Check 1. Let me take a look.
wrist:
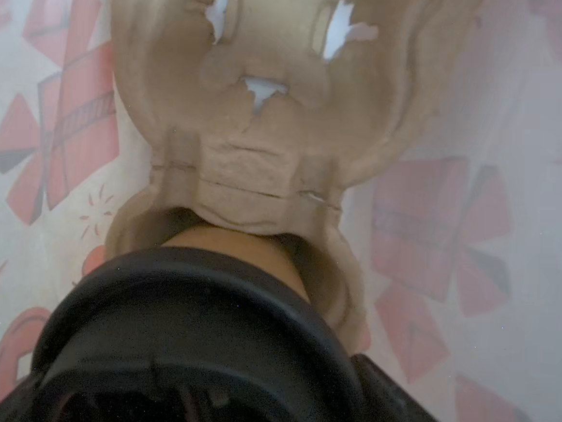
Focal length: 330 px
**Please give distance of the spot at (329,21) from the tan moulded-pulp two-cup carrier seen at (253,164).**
Best guess: 0.054m.

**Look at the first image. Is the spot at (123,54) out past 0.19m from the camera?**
Nope

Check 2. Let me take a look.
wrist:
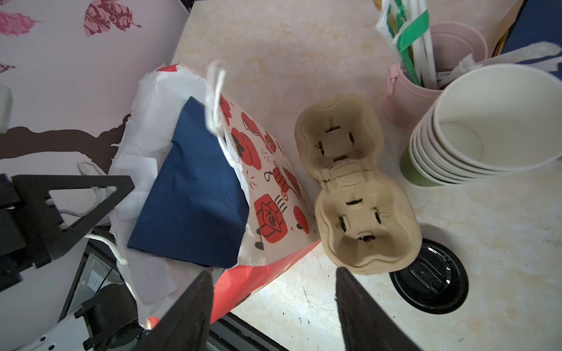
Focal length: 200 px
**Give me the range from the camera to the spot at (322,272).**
Its depth is about 0.352m.

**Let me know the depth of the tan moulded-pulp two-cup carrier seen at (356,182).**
Maybe 0.246m.

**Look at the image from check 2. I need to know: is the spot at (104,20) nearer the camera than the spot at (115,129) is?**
Yep

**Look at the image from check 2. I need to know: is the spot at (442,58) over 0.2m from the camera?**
Yep

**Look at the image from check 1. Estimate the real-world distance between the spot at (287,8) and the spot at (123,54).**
Close to 0.062m.

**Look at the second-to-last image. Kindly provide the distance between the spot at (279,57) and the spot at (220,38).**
Around 0.022m, point to point.

